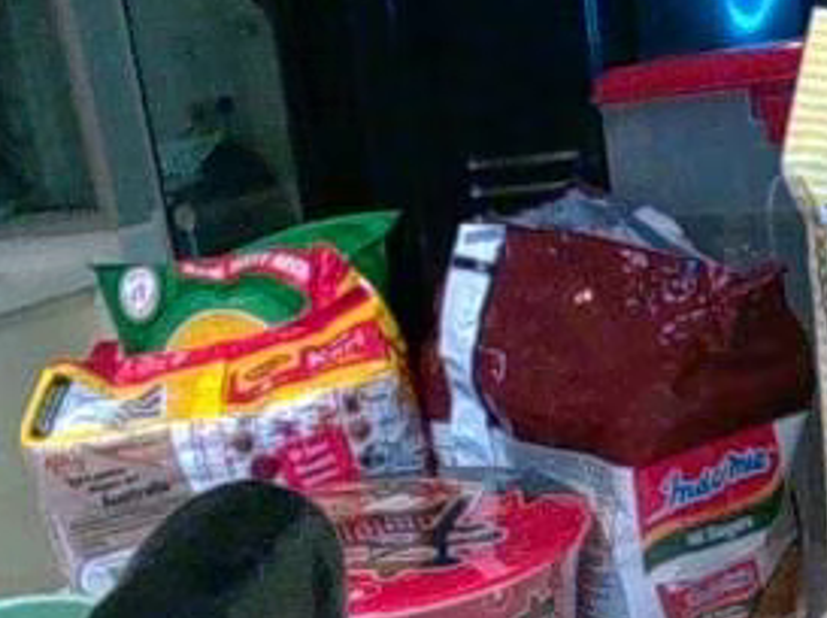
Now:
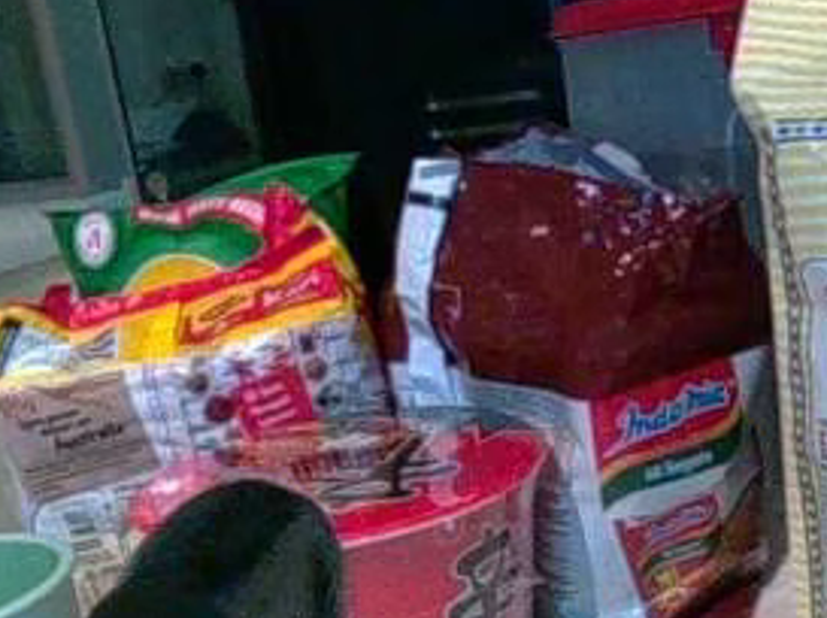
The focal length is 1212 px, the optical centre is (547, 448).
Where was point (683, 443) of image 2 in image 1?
[725, 509]
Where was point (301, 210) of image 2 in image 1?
[344, 269]
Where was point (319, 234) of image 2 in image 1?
[363, 294]
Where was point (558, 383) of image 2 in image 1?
[602, 448]
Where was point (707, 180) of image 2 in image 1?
[748, 246]
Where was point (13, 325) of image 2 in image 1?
[62, 383]
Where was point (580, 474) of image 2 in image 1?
[622, 539]
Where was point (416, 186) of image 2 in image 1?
[461, 250]
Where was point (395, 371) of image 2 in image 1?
[437, 430]
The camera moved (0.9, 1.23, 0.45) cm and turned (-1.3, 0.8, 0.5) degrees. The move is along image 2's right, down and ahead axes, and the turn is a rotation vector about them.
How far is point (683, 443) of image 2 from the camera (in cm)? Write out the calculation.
Match in image 1: (725, 509)
Lens distortion: small
With the camera's turn undone = (725, 509) rotated by (1.3, -0.8, -0.5) degrees = (708, 480)
Disparity in y = 480 - 443 = 37 px
Pixels from centre = 480 - 448 = 32 px
Depth = (focal length * move down - pixels from centre * move ahead) / disparity = (1212 * 1.23 - 32 * 0.45) / 37 = (1490.76 - 14.4) / 37 = 1476.36 / 37 = 39.9 cm
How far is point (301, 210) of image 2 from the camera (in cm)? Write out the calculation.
Match in image 1: (344, 269)
Lens distortion: small
With the camera's turn undone = (344, 269) rotated by (1.3, -0.8, -0.5) degrees = (324, 242)
Disparity in y = 242 - 210 = 32 px
Pixels from centre = 242 - 448 = -206 px
Depth = (focal length * move down - pixels from centre * move ahead) / disparity = (1212 * 1.23 - (-206) * 0.45) / 32 = (1490.76 - (-92.7)) / 32 = 1583.46 / 32 = 49.5 cm
